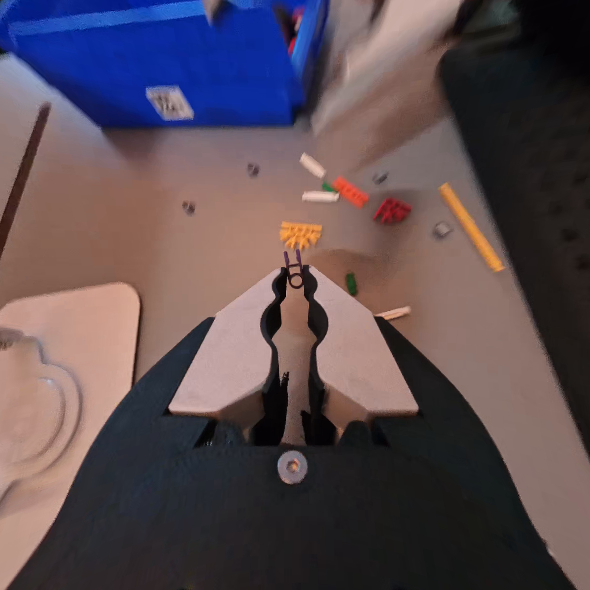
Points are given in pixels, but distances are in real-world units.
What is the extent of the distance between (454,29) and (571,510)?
1.396ft

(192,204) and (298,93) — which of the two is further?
(192,204)

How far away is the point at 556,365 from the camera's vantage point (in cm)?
16.4

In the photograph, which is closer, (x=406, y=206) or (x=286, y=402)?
(x=286, y=402)

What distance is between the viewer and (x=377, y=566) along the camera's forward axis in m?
0.038

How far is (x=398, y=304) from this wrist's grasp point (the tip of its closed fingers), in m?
0.096

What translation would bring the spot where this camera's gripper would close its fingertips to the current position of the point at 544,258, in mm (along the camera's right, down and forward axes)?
(173, -10, 21)

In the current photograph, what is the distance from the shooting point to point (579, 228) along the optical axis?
0.172 m

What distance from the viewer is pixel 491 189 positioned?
0.663 ft

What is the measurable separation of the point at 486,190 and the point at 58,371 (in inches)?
15.67

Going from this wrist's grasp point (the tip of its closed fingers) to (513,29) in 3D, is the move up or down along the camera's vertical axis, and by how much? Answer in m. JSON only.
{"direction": "up", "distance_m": 0.259}

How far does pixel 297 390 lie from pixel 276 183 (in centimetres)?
19.6

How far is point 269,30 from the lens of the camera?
185mm

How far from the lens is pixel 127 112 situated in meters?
0.288

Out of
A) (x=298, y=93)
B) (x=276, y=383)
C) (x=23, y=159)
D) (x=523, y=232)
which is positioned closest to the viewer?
(x=276, y=383)

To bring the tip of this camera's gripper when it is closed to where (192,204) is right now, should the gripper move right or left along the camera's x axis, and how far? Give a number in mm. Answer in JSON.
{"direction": "left", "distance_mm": 108}

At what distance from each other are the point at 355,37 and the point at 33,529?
560 mm

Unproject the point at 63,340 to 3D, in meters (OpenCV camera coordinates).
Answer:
(-0.216, 0.042, 0.231)

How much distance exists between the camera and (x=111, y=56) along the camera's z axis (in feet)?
0.741

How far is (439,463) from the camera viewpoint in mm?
53

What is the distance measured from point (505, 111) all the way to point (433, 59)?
0.116 m

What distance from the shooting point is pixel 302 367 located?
0.193 meters

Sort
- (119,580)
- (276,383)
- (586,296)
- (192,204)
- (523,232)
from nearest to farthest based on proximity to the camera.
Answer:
1. (119,580)
2. (276,383)
3. (586,296)
4. (523,232)
5. (192,204)

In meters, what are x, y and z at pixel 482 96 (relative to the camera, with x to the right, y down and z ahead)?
(0.164, -0.173, 0.216)

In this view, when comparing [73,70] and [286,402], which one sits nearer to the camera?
[286,402]

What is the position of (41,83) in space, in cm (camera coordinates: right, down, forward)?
(-39.0, -32.6, 38.1)

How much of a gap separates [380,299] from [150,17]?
28.1cm
